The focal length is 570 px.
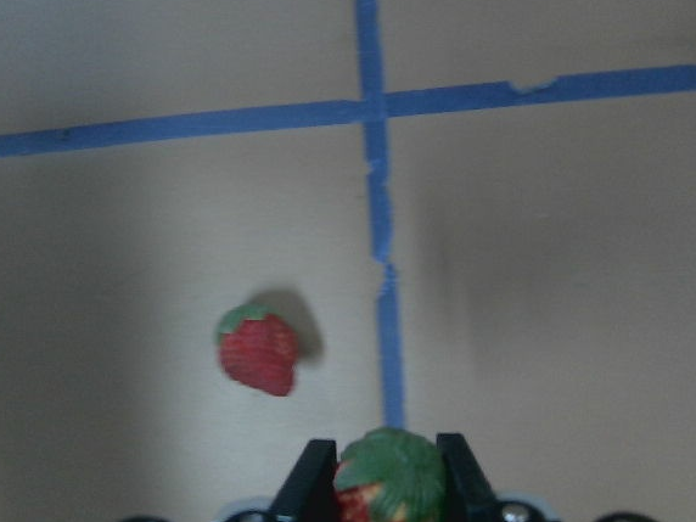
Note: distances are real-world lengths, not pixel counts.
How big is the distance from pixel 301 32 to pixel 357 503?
0.588ft

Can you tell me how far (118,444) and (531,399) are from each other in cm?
18.2

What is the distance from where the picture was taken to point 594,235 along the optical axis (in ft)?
0.722

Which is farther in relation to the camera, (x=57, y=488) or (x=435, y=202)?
(x=57, y=488)

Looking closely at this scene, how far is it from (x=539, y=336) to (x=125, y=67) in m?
0.206

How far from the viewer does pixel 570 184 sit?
220mm

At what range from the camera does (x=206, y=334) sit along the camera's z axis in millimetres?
245

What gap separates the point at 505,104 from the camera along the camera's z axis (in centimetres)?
22.0

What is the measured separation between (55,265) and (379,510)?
19.3 centimetres

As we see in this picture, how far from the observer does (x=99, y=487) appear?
0.258 m

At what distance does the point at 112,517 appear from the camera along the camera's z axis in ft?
0.848

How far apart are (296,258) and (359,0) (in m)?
0.106

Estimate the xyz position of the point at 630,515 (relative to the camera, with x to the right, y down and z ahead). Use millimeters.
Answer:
(55, 49, 109)

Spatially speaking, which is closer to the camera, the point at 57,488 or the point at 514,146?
the point at 514,146

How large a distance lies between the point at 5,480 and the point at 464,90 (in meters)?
0.274

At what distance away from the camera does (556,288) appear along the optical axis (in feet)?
0.733

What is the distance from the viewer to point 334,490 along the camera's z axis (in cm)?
13.8

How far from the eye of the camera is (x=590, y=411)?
0.225 metres

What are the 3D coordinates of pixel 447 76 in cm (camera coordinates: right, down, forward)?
(3.9, -7.2, 22.3)

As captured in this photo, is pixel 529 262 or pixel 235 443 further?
pixel 235 443

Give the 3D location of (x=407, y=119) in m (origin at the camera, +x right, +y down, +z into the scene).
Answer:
(0.023, -0.056, 0.226)
